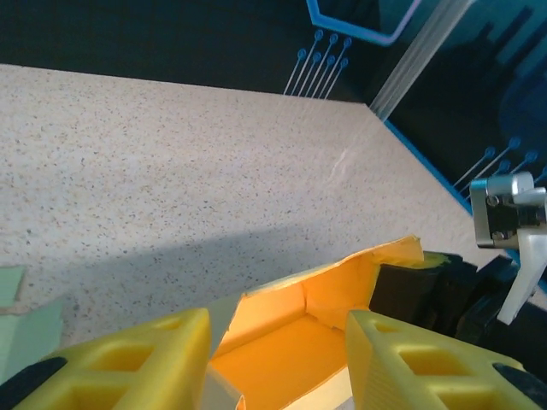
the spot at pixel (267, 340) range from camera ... 0.29 meters
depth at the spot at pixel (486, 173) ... 0.64 meters
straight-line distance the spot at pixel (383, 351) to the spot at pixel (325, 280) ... 0.23 meters
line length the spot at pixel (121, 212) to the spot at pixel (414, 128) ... 0.66 meters
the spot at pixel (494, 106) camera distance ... 0.62 meters
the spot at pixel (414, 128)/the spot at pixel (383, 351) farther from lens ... the spot at pixel (414, 128)
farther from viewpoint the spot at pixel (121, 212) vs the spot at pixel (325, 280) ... the spot at pixel (121, 212)
